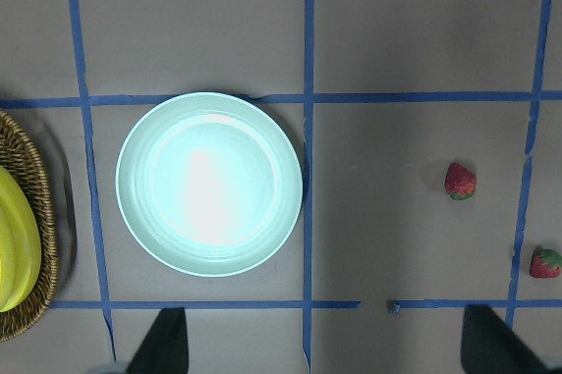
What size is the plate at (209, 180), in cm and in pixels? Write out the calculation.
Real size ~ 19.6 cm
Edges: (116, 184), (302, 184)
Size in the image = 302 - 116 = 186 px
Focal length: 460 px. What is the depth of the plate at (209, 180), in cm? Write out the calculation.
Distance from the camera = focal length * real size / size in the image = 460 * 19.6 / 186 = 48.5 cm
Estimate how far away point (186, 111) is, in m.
0.473
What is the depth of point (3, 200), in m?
0.458
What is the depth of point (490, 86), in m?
0.477
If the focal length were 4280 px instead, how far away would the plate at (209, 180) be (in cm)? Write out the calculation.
Distance from the camera = focal length * real size / size in the image = 4280 * 19.6 / 186 = 451.0 cm
